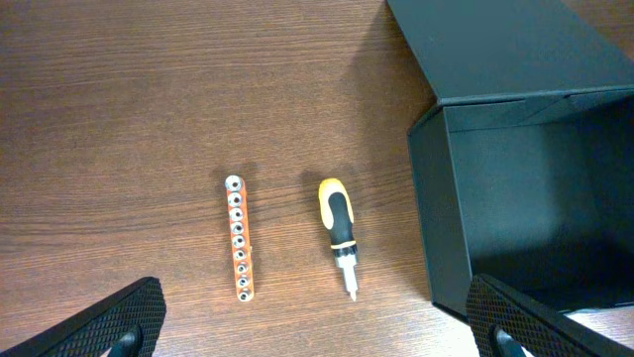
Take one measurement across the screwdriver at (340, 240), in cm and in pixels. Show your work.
Actual span ≈ 11.8 cm
Edges: (331, 179), (350, 296)
Span in pixels = √((350 − 331)² + (296 − 179)²) = 119 px
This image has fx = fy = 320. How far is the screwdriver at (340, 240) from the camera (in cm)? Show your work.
Depth = focal length × actual span / span in pixels = 320 × 11.8 / 119 = 31.7 cm
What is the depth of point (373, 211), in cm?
33.5
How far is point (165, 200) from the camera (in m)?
0.325
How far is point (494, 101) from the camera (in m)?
0.278
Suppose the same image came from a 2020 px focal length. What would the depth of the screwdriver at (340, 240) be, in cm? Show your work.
Depth = focal length × actual span / span in pixels = 2020 × 11.8 / 119 = 200.3 cm
